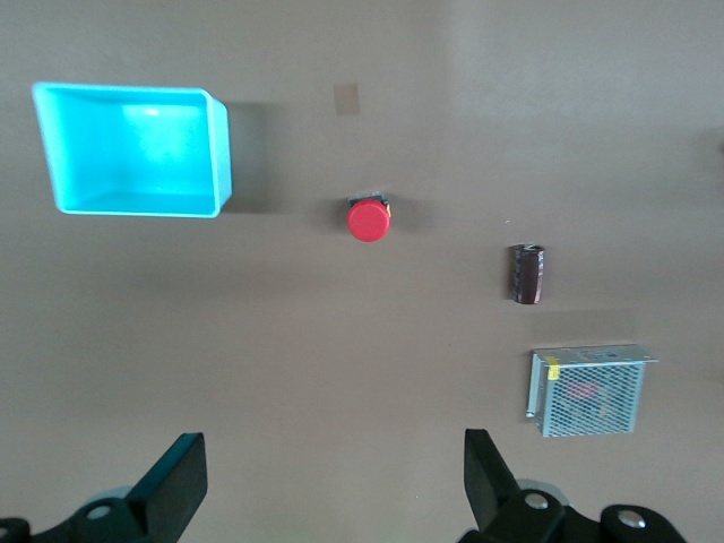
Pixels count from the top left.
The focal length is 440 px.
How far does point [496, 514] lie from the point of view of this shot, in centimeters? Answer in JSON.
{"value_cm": 10.7}
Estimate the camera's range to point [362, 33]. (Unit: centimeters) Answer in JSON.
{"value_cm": 41.3}
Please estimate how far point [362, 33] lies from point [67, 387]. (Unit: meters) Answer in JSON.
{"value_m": 0.525}
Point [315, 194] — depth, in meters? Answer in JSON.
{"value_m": 0.461}
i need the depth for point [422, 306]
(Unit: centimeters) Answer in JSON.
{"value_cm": 50.3}
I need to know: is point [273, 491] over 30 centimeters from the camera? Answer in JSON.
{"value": true}
